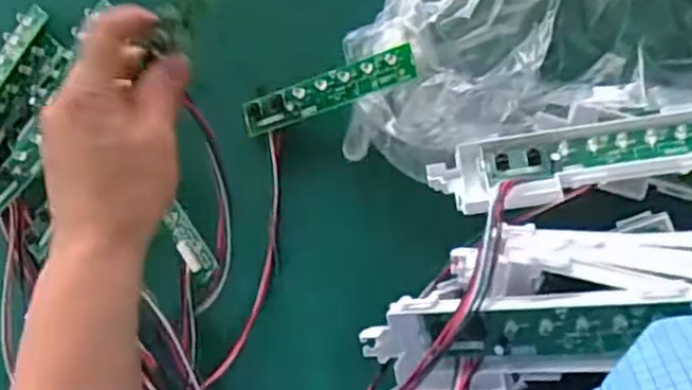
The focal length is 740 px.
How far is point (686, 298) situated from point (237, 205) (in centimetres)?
27.6

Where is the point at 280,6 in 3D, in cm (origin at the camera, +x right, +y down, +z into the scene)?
(-4.3, -12.5, 48.8)

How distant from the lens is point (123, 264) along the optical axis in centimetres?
34.6

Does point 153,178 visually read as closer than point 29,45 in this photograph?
Yes

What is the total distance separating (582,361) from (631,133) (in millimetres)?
146

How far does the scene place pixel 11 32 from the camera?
0.501m

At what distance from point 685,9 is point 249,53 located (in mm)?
271

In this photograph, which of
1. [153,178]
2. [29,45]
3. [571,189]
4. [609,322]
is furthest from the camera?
[29,45]

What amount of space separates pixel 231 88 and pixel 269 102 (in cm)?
2.7

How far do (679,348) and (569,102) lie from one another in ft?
0.654

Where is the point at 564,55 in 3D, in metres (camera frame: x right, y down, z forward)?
(0.132, -0.084, 0.440)

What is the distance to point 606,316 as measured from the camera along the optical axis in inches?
12.61

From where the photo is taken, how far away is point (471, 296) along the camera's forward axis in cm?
33.9

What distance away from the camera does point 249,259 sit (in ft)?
1.567

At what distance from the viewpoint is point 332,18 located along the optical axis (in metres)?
0.482

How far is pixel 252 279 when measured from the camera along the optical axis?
1.566 feet

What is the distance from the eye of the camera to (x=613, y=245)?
14.34 inches

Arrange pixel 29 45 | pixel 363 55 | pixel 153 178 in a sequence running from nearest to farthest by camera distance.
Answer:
pixel 153 178 → pixel 363 55 → pixel 29 45

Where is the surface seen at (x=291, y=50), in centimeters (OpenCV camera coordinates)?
(-3.6, -9.6, 48.6)

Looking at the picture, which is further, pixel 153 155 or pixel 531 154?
pixel 531 154

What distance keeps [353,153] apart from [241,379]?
0.530 feet

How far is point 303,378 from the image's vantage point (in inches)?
18.71

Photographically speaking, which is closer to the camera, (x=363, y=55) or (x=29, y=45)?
(x=363, y=55)
